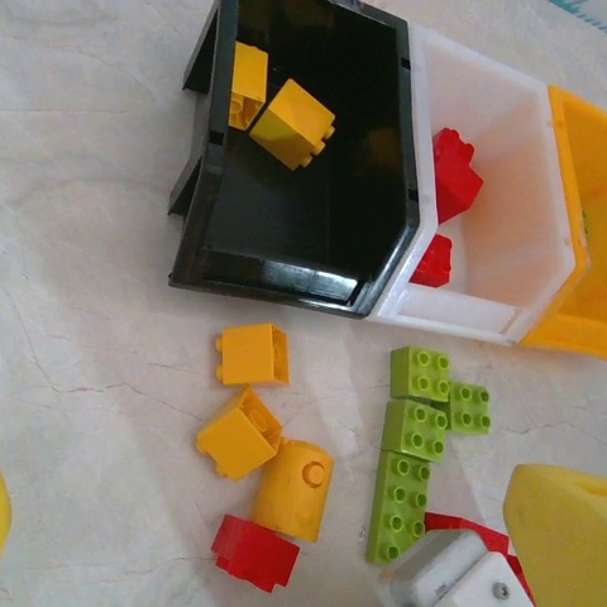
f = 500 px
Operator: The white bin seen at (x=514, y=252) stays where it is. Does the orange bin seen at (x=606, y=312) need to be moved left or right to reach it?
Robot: left
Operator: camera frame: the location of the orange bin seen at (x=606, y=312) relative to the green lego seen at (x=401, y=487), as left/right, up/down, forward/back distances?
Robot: right 0.195 metres, up 0.102 metres and forward 0.100 metres
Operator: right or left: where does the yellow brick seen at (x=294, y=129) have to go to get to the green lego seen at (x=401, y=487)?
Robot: right
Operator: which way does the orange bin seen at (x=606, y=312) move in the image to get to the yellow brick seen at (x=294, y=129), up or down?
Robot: up
